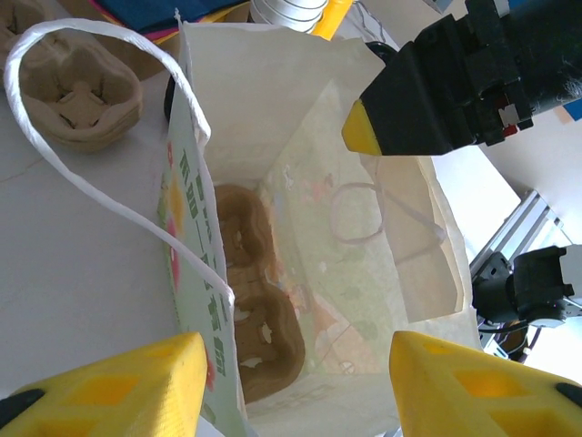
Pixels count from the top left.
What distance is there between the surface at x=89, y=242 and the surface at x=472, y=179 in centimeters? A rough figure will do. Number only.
61

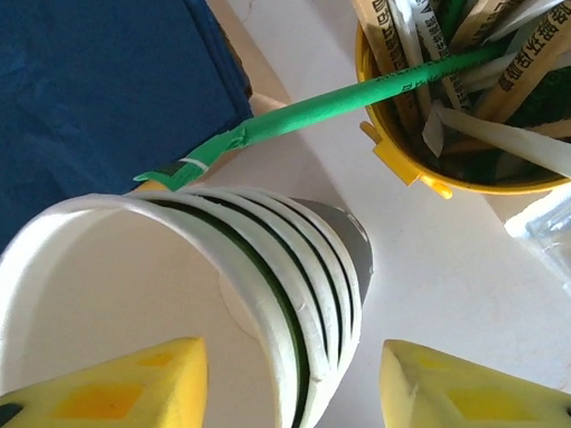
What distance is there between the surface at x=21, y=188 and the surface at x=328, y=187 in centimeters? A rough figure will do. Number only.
18

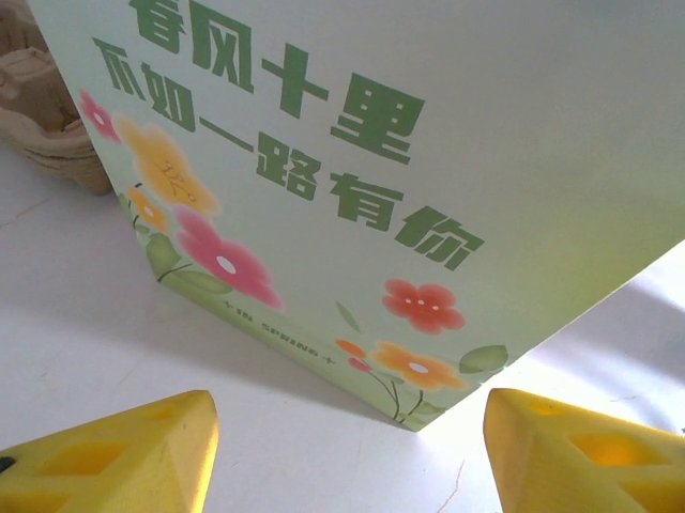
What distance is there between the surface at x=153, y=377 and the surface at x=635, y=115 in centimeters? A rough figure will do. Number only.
27

